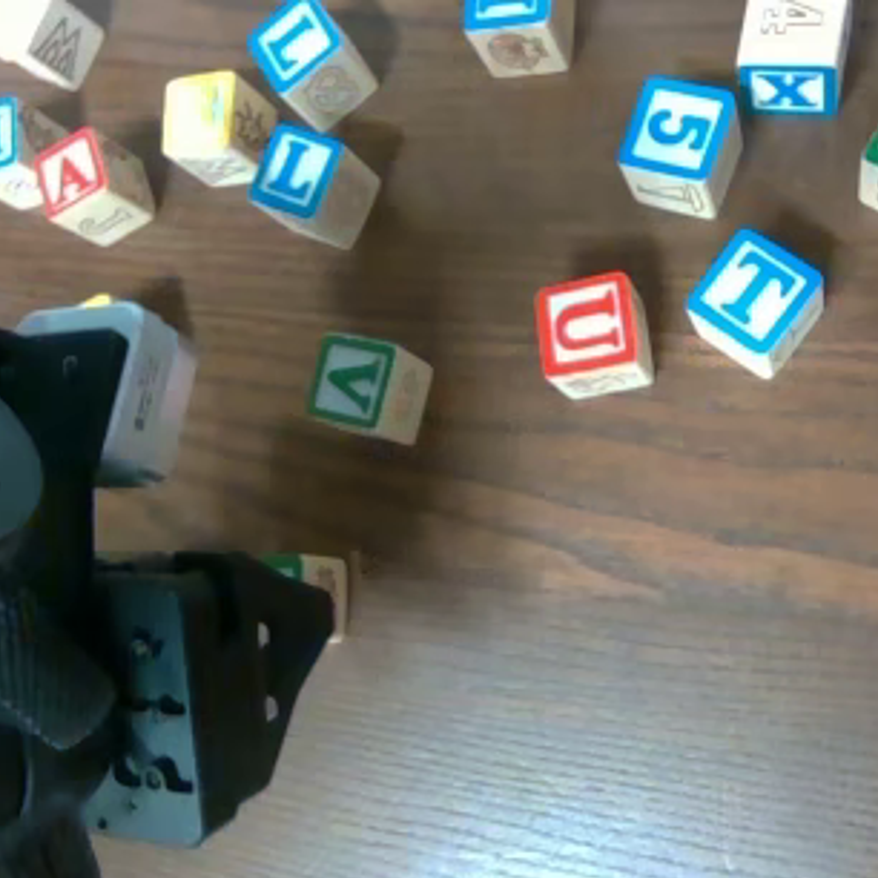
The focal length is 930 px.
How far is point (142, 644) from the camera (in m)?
0.215
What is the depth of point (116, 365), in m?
0.221
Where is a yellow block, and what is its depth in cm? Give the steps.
Position in the image: (196, 98)
Opposite edges: (196, 155), (202, 75)
Apparent span = √((202 − 196)² + (155 − 75)²) = 80 px
Real span ≈ 3.1 cm
Distance from the camera = focal length × real span ÷ apparent span = 930 × 3.1 ÷ 80 = 36.0 cm
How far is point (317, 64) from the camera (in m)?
0.331
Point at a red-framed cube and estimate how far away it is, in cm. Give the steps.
Position in the image: (592, 319)
Opposite edges: (541, 347), (643, 327)
Apparent span = √((643 − 541)² + (347 − 327)²) = 104 px
Real span ≈ 3.2 cm
Distance from the camera = focal length × real span ÷ apparent span = 930 × 3.2 ÷ 104 = 28.6 cm
